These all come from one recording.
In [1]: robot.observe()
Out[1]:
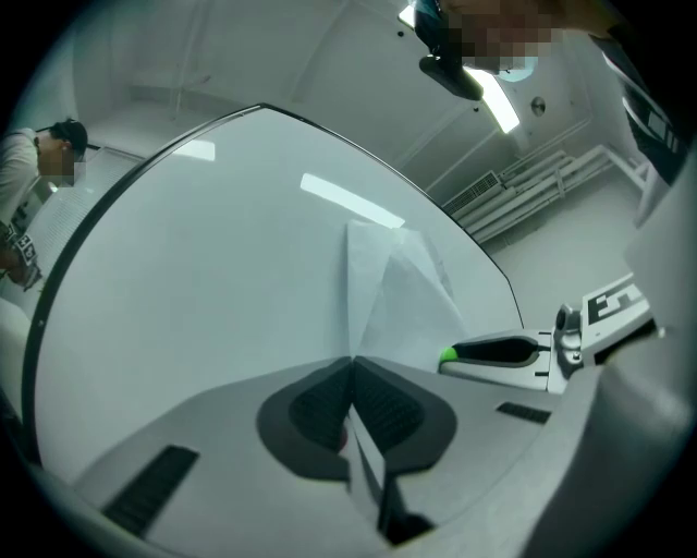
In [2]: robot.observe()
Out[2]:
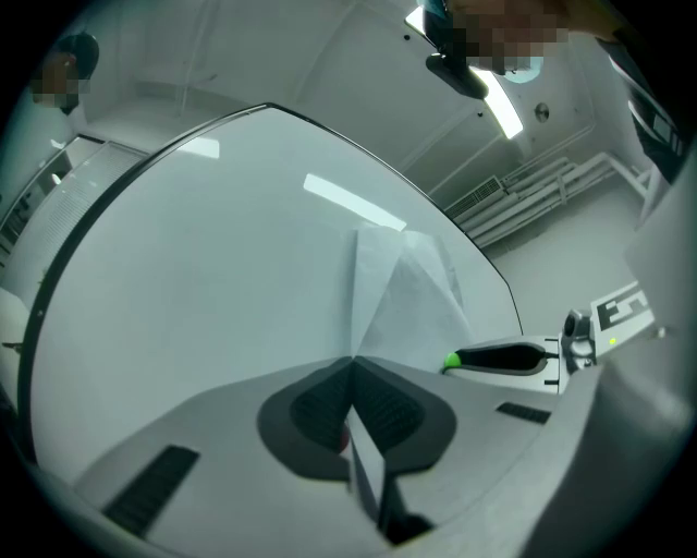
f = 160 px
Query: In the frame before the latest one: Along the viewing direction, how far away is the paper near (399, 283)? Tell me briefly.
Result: About 0.165 m.
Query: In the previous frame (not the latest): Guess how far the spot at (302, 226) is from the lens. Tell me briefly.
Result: Close to 0.138 m.
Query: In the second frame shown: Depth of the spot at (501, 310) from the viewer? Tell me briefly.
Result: Around 0.383 m.
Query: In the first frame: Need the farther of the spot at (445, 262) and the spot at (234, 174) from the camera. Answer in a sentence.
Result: It would be the spot at (445, 262).
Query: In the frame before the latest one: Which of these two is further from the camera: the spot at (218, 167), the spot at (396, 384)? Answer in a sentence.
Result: The spot at (218, 167) is more distant.
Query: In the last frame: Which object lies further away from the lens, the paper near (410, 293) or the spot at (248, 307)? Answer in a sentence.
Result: The paper near (410, 293), it's more distant.
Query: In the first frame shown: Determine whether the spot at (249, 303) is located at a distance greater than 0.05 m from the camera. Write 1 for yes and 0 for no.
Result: 1
